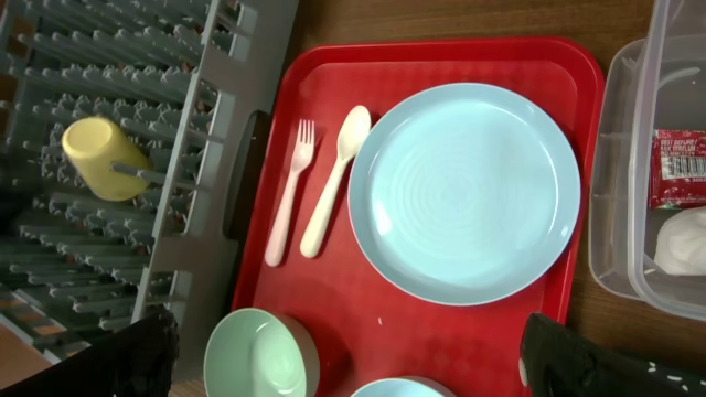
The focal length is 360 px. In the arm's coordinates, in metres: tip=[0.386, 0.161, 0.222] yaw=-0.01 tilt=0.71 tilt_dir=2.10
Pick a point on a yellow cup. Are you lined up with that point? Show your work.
Yellow cup: pixel (96, 145)
Where the gripper would land if it went straight down: (459, 281)
Gap right in the picture ~ -0.371 m
Gap up in the picture ~ 0.138 m
Picture right, in the arm's axes = (cos(yaw), sin(yaw)) = (cos(-0.01), sin(-0.01)) = (1.000, -0.010)
Picture up, in the arm's axes = (-sin(yaw), cos(yaw)) = (0.010, 1.000)
Move = gap right * picture right + gap up * picture up = -0.371 * (1.000, -0.010) + 0.138 * (0.010, 1.000) = (-0.370, 0.142) m
Target = tip + move = (0.386, 0.161) + (-0.370, 0.142) = (0.016, 0.303) m
Length of the move = sqrt((-0.370)**2 + 0.142**2) = 0.396 m
Lined up (within 0.02 m)? 0.396 >= 0.02, so no
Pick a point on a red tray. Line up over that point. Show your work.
Red tray: pixel (386, 335)
Where the gripper would land if it went straight down: (459, 281)
Gap right in the picture ~ -0.066 m
Gap up in the picture ~ -0.050 m
Picture right, in the arm's axes = (cos(yaw), sin(yaw)) = (cos(-0.01), sin(-0.01)) = (1.000, -0.010)
Picture up, in the arm's axes = (-sin(yaw), cos(yaw)) = (0.010, 1.000)
Move = gap right * picture right + gap up * picture up = -0.066 * (1.000, -0.010) + (-0.050) * (0.010, 1.000) = (-0.067, -0.049) m
Target = tip + move = (0.386, 0.161) + (-0.067, -0.049) = (0.319, 0.112) m
Length of the move = sqrt((-0.067)**2 + (-0.049)**2) = 0.083 m
Lined up before the move (within 0.02 m)? 0.083 >= 0.02, so no
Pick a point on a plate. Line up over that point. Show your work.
Plate: pixel (464, 188)
Where the gripper would land if it went straight down: (459, 281)
Gap right in the picture ~ 0.007 m
Gap up in the picture ~ 0.077 m
Picture right, in the arm's axes = (cos(yaw), sin(yaw)) = (cos(-0.01), sin(-0.01)) = (1.000, -0.010)
Picture up, in the arm's axes = (-sin(yaw), cos(yaw)) = (0.010, 1.000)
Move = gap right * picture right + gap up * picture up = 0.007 * (1.000, -0.010) + 0.077 * (0.010, 1.000) = (0.008, 0.077) m
Target = tip + move = (0.386, 0.161) + (0.008, 0.077) = (0.394, 0.238) m
Length of the move = sqrt(0.008**2 + 0.077**2) = 0.077 m
Lined up before the move (within 0.02 m)? 0.077 >= 0.02, so no
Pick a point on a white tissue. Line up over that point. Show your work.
White tissue: pixel (680, 255)
Where the gripper would land if it went straight down: (459, 281)
Gap right in the picture ~ 0.137 m
Gap up in the picture ~ 0.021 m
Picture right, in the arm's axes = (cos(yaw), sin(yaw)) = (cos(-0.01), sin(-0.01)) = (1.000, -0.010)
Picture up, in the arm's axes = (-sin(yaw), cos(yaw)) = (0.010, 1.000)
Move = gap right * picture right + gap up * picture up = 0.137 * (1.000, -0.010) + 0.021 * (0.010, 1.000) = (0.137, 0.020) m
Target = tip + move = (0.386, 0.161) + (0.137, 0.020) = (0.523, 0.181) m
Length of the move = sqrt(0.137**2 + 0.020**2) = 0.138 m
Lined up before the move (within 0.02 m)? 0.138 >= 0.02, so no
